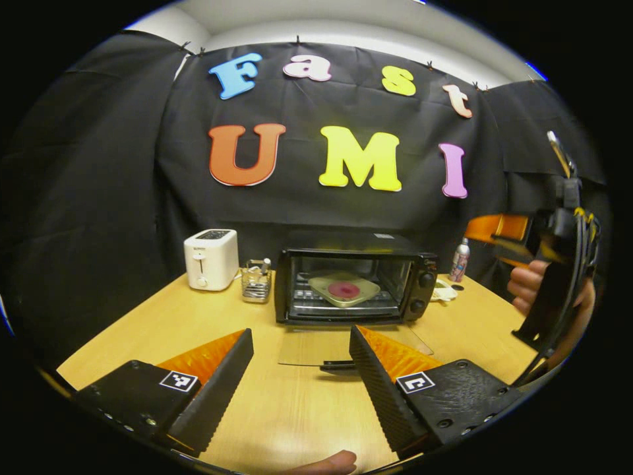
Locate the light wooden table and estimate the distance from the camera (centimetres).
150,336, 29.0 cm

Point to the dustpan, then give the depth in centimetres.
I can't find the dustpan in this picture.

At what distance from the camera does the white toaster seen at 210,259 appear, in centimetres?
~50.3 cm

